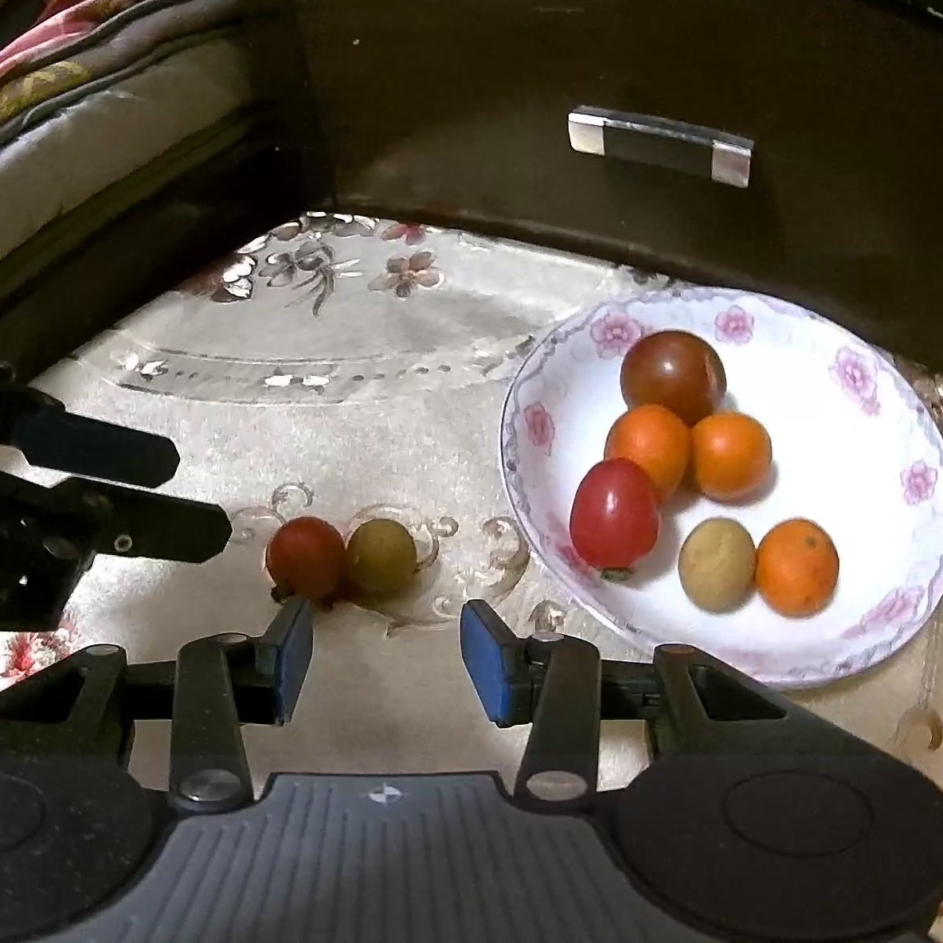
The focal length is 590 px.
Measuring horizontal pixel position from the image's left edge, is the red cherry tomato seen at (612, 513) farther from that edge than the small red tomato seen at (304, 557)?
yes
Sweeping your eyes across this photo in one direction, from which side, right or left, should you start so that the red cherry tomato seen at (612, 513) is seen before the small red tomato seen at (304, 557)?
right
